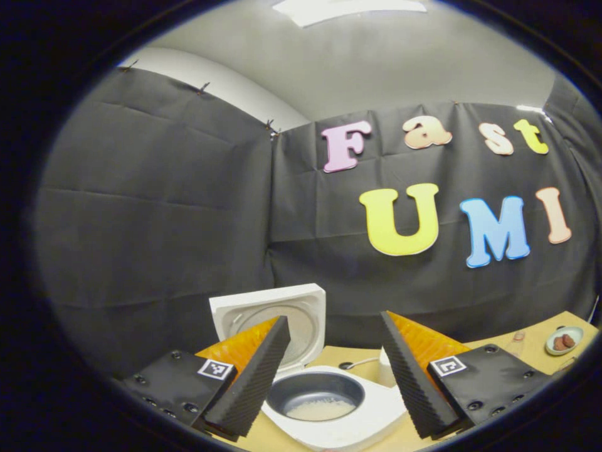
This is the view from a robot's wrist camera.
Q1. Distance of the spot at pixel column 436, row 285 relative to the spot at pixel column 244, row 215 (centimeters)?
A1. 98.8cm

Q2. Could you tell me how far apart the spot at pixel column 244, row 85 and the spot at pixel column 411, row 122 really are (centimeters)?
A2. 215.5cm

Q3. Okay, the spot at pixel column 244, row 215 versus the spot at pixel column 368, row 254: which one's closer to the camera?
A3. The spot at pixel column 368, row 254

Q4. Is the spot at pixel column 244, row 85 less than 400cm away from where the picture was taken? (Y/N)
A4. Y

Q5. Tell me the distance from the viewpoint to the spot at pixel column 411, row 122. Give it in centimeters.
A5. 81.4cm

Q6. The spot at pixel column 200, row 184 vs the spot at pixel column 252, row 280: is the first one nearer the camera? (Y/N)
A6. Y

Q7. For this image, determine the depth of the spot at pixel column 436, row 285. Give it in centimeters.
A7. 62.5cm

